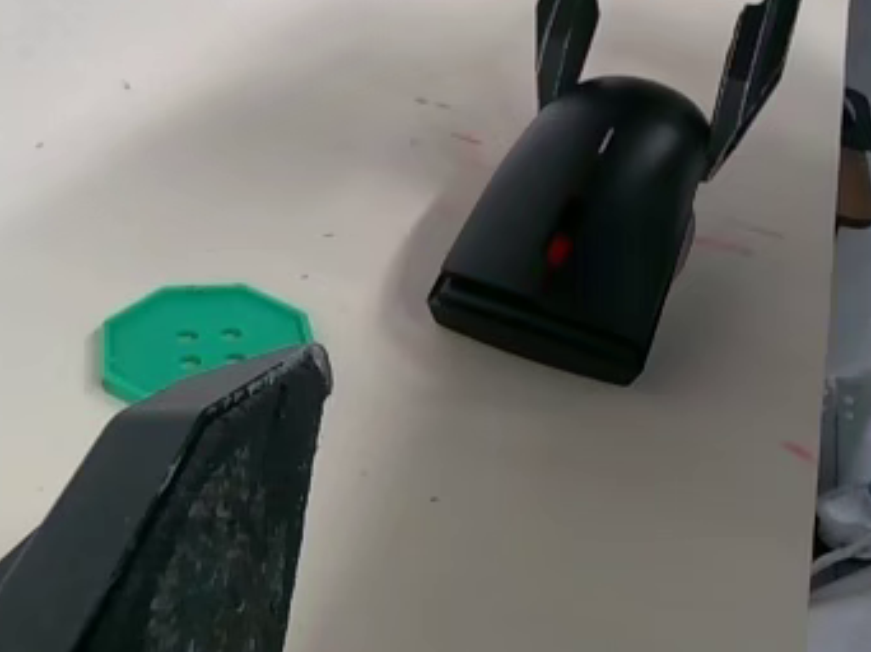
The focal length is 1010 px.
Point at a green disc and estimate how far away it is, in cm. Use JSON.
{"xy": [174, 334], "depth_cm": 22.5}
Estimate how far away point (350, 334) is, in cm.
24.5
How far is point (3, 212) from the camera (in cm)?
25.6
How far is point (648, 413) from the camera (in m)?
0.245
